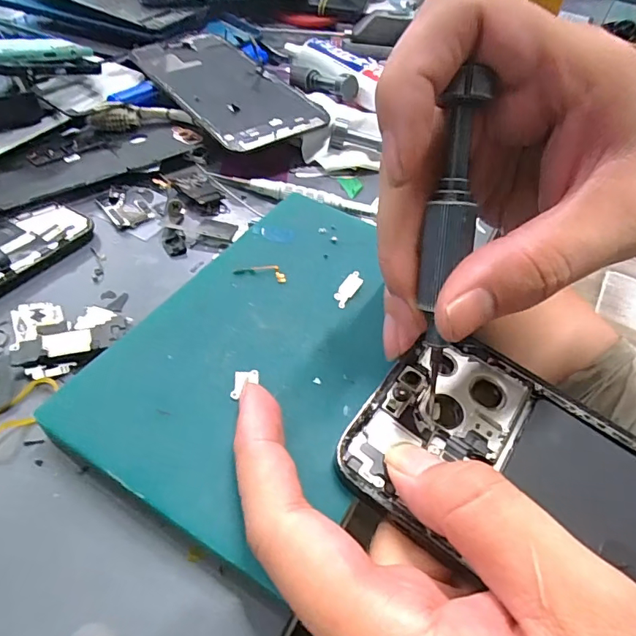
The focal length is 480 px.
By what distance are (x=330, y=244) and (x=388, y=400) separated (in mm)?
93

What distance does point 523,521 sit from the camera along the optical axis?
119 millimetres

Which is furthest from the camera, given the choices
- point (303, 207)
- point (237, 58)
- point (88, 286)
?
point (237, 58)

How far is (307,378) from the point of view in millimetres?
185

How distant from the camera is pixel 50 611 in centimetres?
14.2

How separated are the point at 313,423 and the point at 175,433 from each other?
0.157ft

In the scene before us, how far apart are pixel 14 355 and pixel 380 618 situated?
16.6 cm

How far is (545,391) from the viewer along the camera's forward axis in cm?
18.1

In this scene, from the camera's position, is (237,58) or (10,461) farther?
(237,58)

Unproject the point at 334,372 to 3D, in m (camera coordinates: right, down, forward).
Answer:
(0.006, 0.021, 0.187)

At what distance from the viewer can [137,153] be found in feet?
0.97

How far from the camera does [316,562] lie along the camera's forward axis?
11.8 centimetres

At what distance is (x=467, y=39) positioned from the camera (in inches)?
5.05

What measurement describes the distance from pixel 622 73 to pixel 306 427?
14.7 centimetres

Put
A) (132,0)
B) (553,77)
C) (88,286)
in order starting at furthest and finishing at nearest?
(132,0), (88,286), (553,77)

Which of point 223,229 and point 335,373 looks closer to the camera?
point 335,373

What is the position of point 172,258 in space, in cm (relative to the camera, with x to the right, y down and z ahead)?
(-7.4, -3.0, 24.6)

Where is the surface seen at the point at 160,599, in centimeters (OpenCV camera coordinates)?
(-4.8, 8.6, 14.7)

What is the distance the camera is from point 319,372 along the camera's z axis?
0.19 m

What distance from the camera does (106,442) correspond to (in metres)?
0.16

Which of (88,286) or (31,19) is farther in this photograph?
(31,19)

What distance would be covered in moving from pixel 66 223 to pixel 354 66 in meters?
0.23

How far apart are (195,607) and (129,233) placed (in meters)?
0.18
